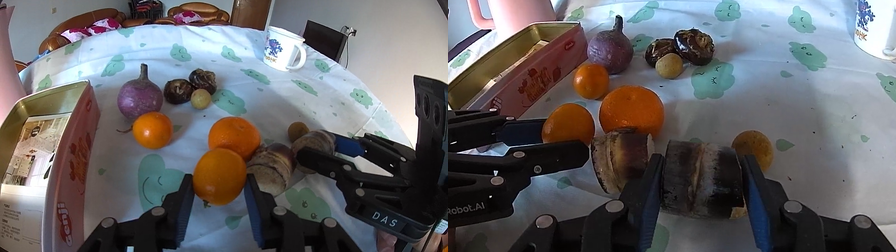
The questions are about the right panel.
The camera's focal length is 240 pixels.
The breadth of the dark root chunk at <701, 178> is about thirty-four millimetres.
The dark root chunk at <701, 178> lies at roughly ninety-seven millimetres from the camera.
